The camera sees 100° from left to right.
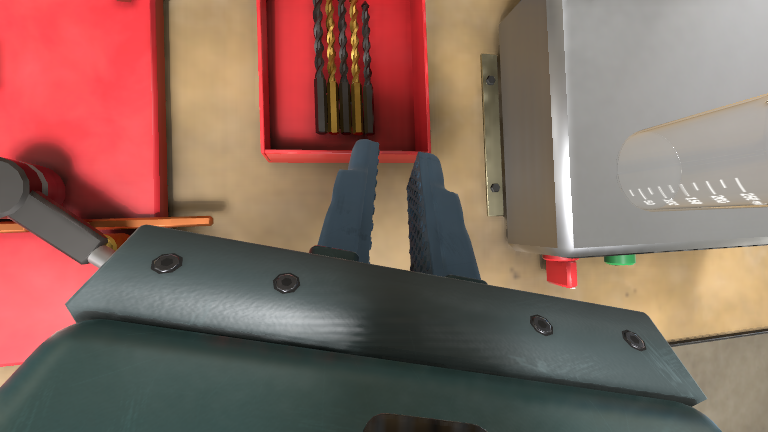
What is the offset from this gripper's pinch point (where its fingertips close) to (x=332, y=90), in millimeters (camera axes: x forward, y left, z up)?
(142, 51, 89)

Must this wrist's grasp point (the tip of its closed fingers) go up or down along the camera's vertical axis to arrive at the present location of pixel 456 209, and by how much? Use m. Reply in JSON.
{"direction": "down", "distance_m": 0.021}

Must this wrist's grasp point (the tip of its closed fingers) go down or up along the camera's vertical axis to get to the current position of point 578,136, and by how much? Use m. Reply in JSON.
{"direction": "up", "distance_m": 0.040}

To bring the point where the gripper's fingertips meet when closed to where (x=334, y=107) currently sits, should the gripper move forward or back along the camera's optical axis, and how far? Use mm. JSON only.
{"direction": "forward", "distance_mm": 142}

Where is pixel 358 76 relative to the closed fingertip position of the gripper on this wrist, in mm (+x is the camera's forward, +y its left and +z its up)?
(151, 28, 106)

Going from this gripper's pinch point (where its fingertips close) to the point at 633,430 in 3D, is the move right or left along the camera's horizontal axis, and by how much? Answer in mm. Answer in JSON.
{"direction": "right", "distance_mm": 35}

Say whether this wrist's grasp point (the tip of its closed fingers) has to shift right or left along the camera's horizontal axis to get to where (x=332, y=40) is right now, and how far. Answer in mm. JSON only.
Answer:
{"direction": "left", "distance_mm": 51}

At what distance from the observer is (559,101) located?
0.262m

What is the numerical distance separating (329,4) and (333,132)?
0.385ft

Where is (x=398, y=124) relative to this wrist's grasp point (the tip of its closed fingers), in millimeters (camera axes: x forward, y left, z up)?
(163, -9, 65)

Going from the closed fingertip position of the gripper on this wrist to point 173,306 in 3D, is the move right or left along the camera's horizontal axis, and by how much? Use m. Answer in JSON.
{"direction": "left", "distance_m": 0.038}

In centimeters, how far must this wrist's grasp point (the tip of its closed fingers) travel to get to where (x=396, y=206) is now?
16.6

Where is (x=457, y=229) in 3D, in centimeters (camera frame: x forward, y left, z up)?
(10.5, -2.4, -0.4)

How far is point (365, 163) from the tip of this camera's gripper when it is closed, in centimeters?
2.8

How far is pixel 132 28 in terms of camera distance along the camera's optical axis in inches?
10.05

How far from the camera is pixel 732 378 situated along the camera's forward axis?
1536 millimetres

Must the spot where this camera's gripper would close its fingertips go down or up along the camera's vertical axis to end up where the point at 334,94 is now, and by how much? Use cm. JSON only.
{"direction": "up", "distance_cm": 8.6}

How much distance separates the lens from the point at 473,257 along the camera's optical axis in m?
0.097
